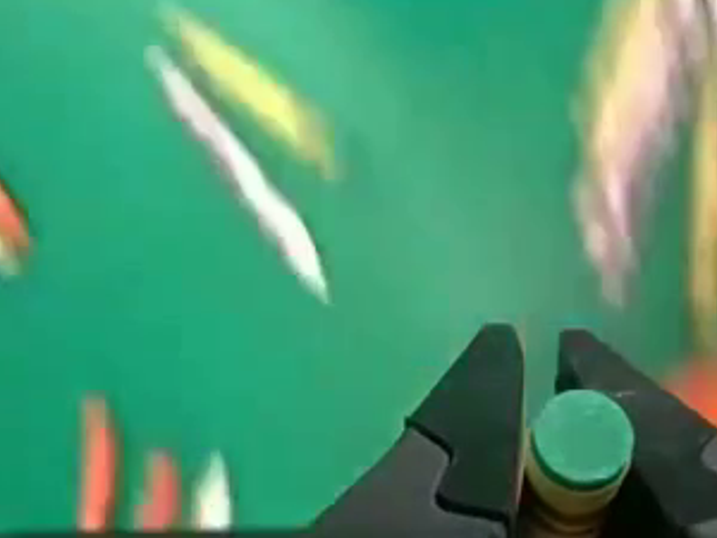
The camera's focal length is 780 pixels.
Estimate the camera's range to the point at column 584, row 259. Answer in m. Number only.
0.224
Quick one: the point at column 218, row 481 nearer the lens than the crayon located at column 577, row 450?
No.
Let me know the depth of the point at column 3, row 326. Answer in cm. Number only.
31.0
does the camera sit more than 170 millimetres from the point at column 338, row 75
Yes.
